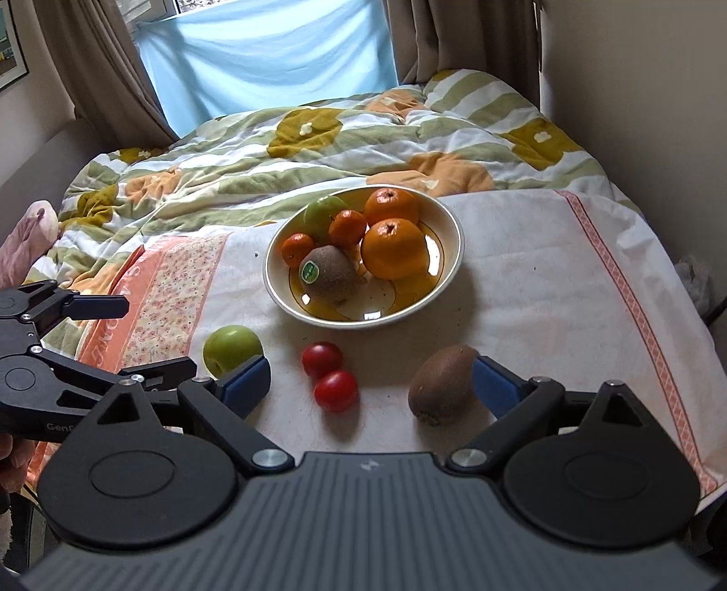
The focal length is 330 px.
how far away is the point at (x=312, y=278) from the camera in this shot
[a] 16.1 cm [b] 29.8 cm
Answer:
b
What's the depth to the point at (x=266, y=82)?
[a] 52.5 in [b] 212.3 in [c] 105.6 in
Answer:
a
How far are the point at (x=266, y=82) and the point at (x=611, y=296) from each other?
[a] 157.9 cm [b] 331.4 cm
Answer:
a
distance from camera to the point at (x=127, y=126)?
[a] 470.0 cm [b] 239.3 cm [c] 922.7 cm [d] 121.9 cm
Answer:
d
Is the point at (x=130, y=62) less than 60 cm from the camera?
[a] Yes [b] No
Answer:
b
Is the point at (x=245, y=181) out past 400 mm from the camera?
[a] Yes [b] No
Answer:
a
